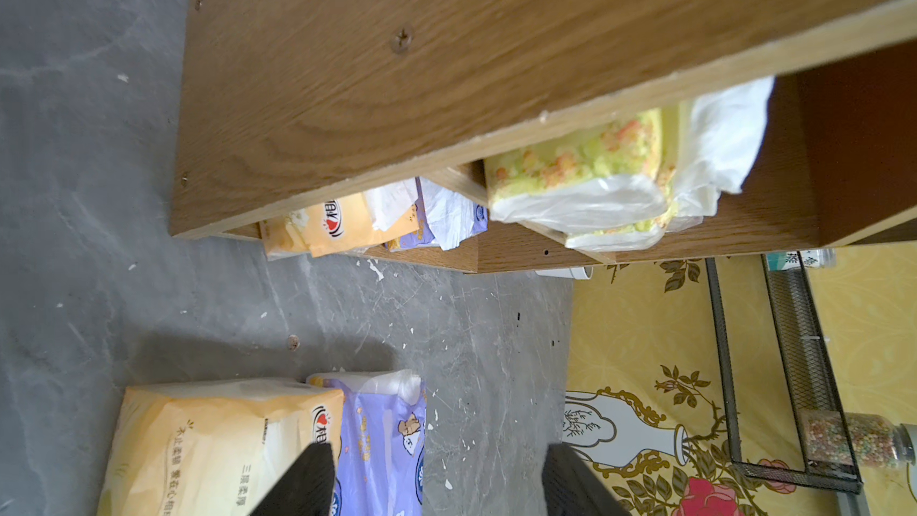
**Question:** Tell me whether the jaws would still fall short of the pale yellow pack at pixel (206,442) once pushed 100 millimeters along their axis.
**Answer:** No.

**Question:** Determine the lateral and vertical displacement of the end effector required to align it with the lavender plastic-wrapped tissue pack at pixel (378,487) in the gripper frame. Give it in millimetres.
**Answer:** Left 36 millimeters; down 143 millimeters.

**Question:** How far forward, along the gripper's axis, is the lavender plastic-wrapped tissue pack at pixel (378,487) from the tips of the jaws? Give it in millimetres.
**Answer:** Around 85 millimeters.

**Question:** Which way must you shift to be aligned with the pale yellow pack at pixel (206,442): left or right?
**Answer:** Left.

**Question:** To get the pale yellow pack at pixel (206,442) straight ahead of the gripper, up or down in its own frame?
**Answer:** Down.

